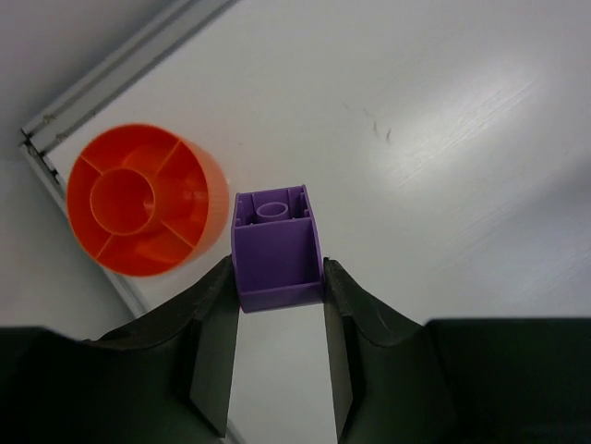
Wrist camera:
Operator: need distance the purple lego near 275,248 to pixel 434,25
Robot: 38.9 centimeters
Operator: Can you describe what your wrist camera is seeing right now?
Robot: Two dark gripper fingers reach in from the bottom of the view, with a purple toy brick at their tips. Below is a pale, slightly shiny surface with a few small marks on it, and a round orange container with inner dividers sits near its edge on the left.
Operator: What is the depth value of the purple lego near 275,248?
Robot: 13.6 centimeters
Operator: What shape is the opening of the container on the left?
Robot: Its opening is round, with a smaller circle in the middle.
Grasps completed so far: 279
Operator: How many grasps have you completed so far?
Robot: 279 grasps
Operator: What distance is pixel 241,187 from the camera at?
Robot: 43.4 centimeters
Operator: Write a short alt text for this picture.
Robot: A robot gripper with a purple toy brick at its fingertips, above a pale surface with an orange divided container.
